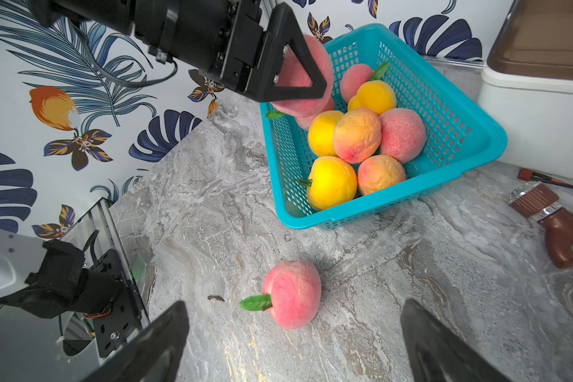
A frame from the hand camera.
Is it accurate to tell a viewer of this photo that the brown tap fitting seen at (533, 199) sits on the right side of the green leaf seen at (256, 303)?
Yes
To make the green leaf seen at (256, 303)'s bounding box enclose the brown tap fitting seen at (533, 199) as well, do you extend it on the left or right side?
Right
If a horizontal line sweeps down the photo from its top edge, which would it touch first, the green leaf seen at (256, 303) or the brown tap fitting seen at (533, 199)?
The brown tap fitting
